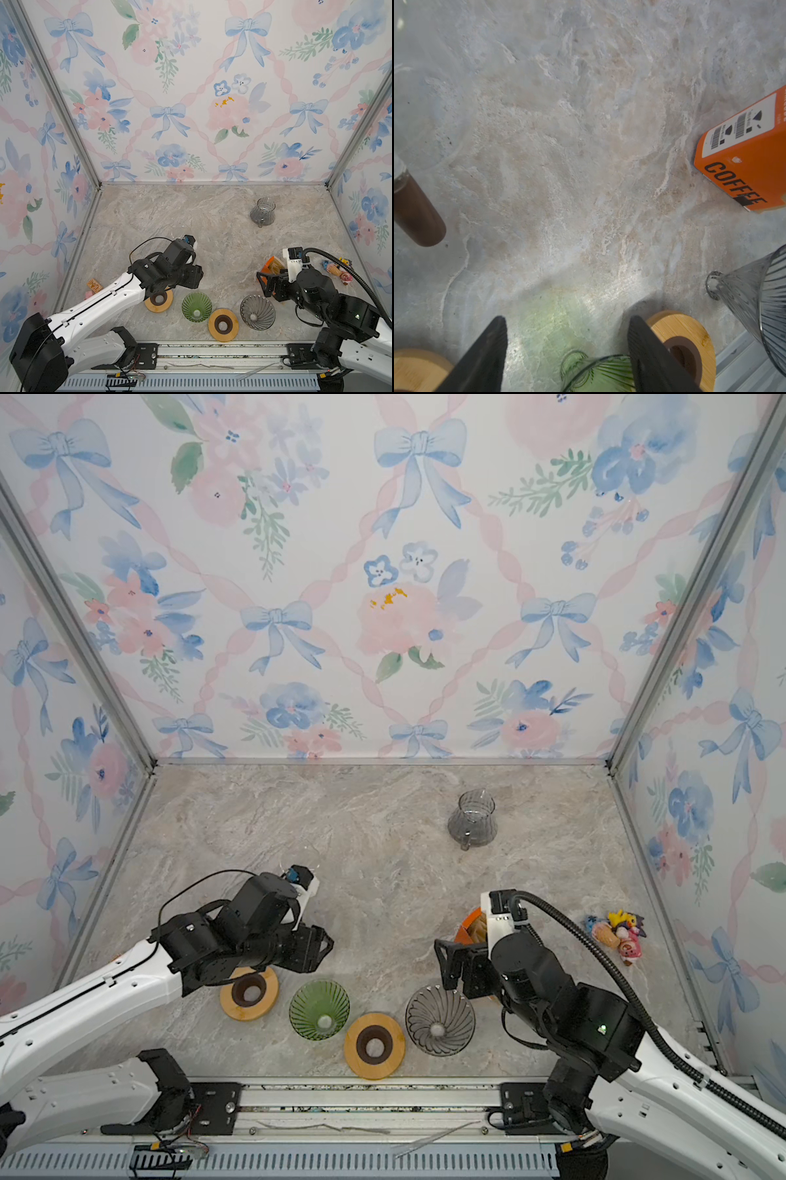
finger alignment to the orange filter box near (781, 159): Right 8.2in / up 1.0in
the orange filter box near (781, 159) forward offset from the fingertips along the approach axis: 5.7in
